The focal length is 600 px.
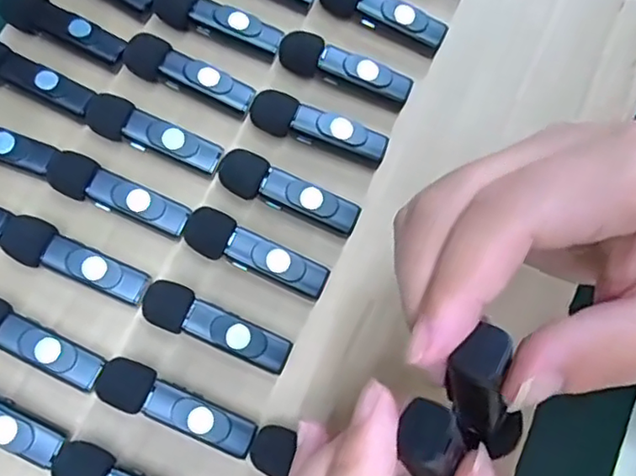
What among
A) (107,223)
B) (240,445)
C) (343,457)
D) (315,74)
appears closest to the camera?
(343,457)

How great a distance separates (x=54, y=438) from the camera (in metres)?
0.23

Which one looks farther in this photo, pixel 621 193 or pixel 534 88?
pixel 534 88

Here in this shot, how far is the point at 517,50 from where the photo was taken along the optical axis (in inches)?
12.58

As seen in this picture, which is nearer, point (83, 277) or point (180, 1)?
point (83, 277)

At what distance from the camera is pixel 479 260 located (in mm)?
150

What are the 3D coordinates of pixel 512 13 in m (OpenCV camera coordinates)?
(0.101, -0.117, 0.322)

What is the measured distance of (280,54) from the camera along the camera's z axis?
28.7cm

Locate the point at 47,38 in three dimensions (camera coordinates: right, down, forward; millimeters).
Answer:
(-130, -96, 276)

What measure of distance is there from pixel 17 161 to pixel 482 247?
0.20 metres

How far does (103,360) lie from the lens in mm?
241

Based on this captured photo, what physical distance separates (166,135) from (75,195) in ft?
0.16

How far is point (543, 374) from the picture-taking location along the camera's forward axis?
0.15 metres

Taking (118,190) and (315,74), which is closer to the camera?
(118,190)

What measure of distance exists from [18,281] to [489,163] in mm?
198

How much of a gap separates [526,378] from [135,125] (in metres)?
0.19

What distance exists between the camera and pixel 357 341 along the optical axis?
265mm

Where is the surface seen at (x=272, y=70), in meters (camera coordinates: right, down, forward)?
(-0.023, -0.082, 0.294)

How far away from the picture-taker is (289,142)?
281 millimetres

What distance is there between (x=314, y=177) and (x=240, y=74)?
0.07m

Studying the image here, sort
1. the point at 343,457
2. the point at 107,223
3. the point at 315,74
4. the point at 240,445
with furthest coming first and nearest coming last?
the point at 315,74 > the point at 107,223 > the point at 240,445 > the point at 343,457

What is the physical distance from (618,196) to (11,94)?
0.823 feet

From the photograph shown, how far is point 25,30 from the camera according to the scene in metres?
0.28
